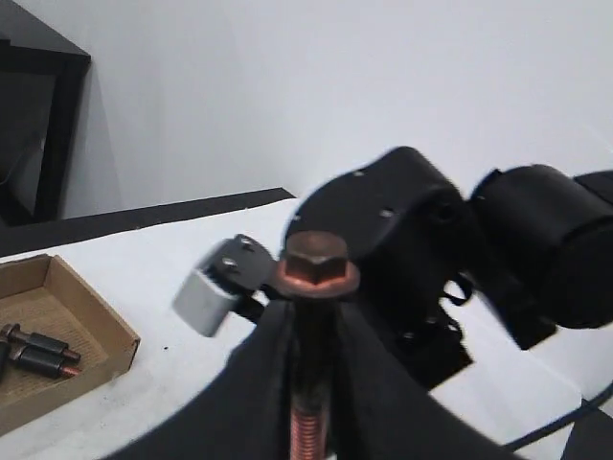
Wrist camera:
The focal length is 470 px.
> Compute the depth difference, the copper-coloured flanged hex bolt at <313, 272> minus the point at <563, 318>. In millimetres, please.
-98
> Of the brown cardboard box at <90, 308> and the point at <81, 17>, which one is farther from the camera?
point at <81, 17>
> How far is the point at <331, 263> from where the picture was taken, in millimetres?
100
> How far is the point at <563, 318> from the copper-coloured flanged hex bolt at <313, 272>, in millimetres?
147
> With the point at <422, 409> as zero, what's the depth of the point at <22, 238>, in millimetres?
518
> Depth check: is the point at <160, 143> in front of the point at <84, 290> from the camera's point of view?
No
